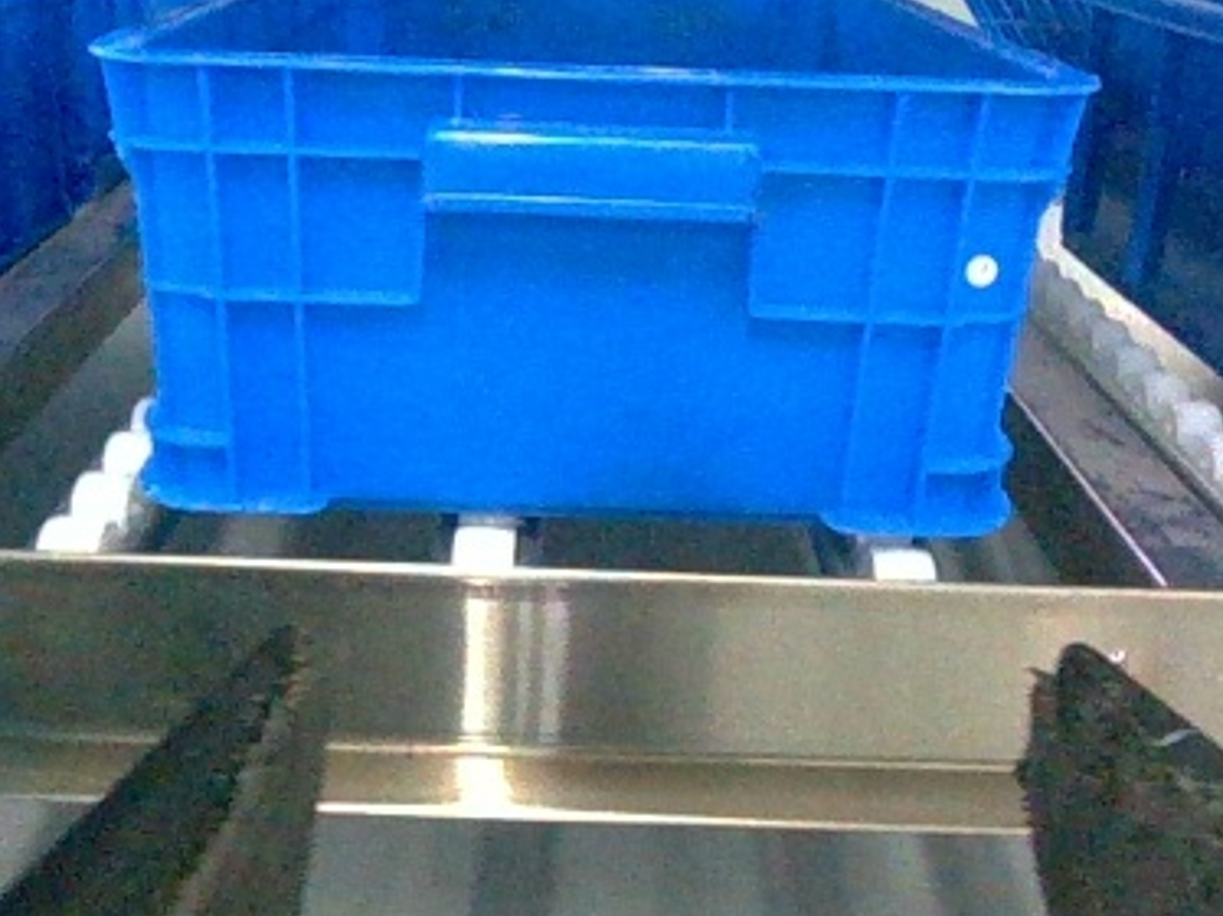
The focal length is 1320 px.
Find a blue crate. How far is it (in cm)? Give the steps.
Pixel: (573, 237)
Endpoints: (136, 201), (1034, 235)
Span in pixels = √((1034 − 136)² + (235 − 201)²) = 899 px
Actual span ≈ 29.3 cm
Distance from the camera = focal length × actual span / span in pixels = 1320 × 29.3 / 899 = 43.0 cm
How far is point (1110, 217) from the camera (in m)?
0.79
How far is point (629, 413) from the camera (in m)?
0.45
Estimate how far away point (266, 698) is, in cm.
8.9
